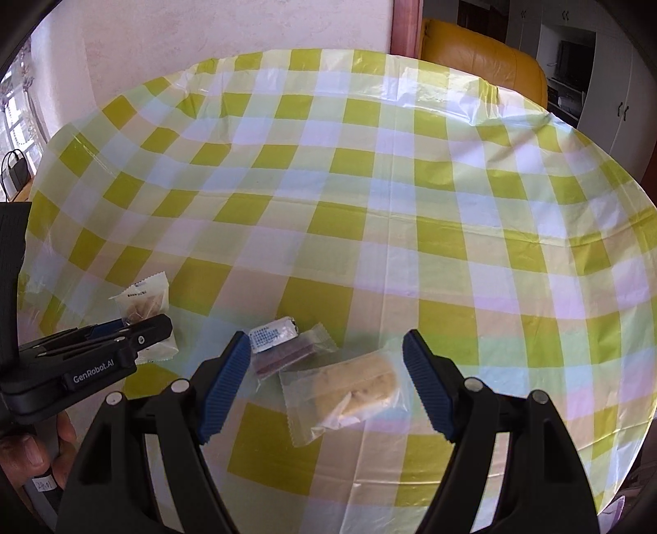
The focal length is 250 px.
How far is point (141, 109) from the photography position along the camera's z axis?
296 mm

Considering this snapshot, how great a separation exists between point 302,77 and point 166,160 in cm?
27.3

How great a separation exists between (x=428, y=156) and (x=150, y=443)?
45.8 cm

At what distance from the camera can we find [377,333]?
0.619 ft

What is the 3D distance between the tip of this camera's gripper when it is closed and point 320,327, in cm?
6.0

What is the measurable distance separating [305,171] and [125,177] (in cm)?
29.6

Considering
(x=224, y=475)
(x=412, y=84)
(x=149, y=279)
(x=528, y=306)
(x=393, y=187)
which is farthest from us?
(x=412, y=84)

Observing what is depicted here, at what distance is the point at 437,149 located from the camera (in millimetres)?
324

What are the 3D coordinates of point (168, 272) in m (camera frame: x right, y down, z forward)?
(-0.164, 0.002, 0.223)

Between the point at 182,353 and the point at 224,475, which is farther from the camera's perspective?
the point at 182,353

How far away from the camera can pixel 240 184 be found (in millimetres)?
311

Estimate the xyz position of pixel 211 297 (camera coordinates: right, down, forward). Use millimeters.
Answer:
(-104, 24, 208)

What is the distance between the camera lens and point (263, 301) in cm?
20.6

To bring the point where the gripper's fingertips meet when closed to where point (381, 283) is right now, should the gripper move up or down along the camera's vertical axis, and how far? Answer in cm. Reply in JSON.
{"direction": "up", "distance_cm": 2.5}

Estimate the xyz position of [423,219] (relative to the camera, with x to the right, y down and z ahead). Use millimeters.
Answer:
(109, -58, 269)

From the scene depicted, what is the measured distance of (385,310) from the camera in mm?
202

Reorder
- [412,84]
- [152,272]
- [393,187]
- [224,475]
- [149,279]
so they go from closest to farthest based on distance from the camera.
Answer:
1. [224,475]
2. [149,279]
3. [152,272]
4. [393,187]
5. [412,84]

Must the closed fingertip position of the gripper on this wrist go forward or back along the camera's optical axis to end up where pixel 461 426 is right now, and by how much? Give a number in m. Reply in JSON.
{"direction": "back", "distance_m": 0.072}

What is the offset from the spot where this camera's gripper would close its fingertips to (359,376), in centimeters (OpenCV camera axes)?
(1.9, 3.1, 2.1)

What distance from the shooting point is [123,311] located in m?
0.15

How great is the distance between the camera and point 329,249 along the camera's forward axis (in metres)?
0.24

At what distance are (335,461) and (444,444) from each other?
0.254 ft

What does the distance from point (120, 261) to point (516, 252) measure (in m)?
0.47

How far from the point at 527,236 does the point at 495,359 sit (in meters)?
0.17

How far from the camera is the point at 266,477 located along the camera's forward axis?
122mm

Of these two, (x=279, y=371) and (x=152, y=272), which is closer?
(x=279, y=371)
